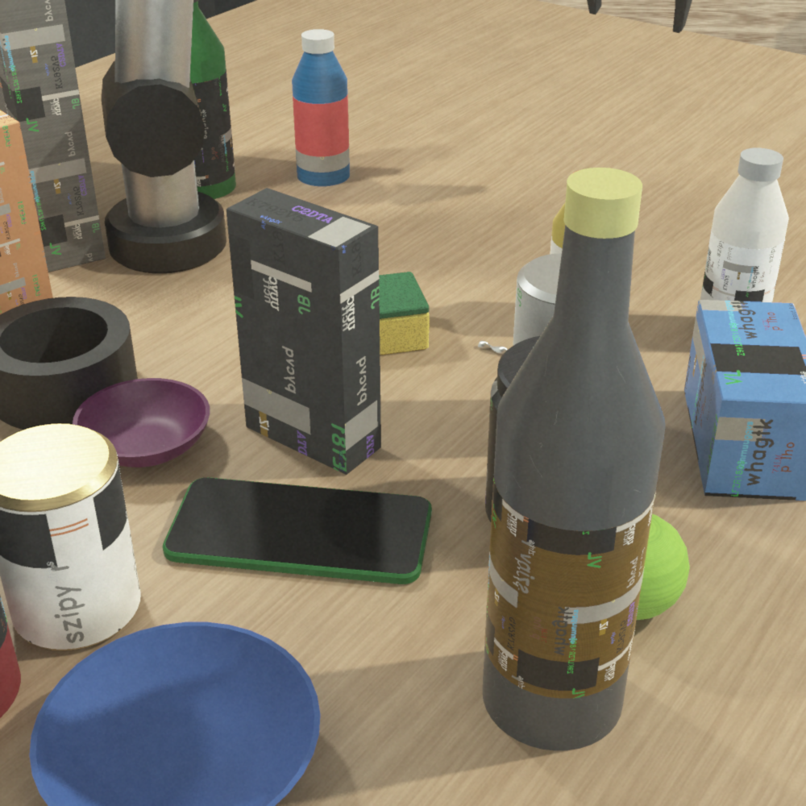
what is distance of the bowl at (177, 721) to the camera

0.641 meters

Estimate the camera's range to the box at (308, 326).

0.769 meters

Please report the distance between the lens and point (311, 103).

1.141 meters

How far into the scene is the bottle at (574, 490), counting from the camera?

0.531 meters

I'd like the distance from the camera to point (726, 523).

0.777 meters

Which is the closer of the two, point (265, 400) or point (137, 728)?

Point (137, 728)

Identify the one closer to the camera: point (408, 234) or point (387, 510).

Point (387, 510)

